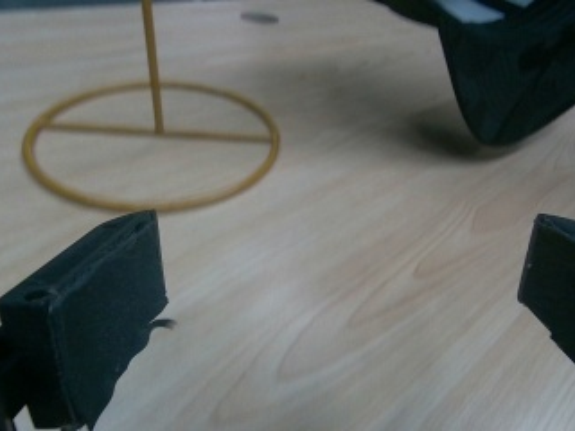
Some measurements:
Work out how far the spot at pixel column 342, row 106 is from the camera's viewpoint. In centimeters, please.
Around 33.5 centimeters.
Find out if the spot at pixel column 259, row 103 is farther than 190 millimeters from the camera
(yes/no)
Yes.
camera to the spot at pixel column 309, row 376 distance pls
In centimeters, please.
Maybe 15.3 centimeters.
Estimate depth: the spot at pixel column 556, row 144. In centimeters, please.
Roughly 32.8 centimeters from the viewpoint.
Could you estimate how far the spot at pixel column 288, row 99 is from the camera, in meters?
I'd estimate 0.336 meters.
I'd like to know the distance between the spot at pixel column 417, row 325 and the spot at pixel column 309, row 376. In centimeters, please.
~5.7 centimeters
